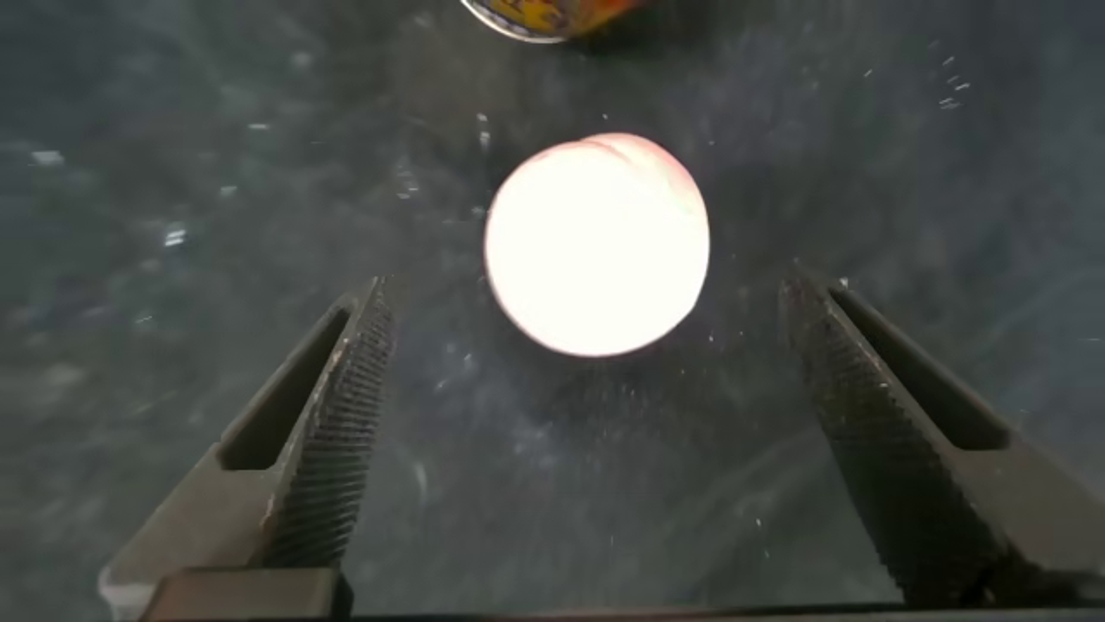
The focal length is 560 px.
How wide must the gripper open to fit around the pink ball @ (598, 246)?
The pink ball @ (598, 246) measures 6.6 cm across.
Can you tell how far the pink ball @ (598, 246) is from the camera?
Relative to the camera, the pink ball @ (598, 246) sits at a depth of 16.1 cm.
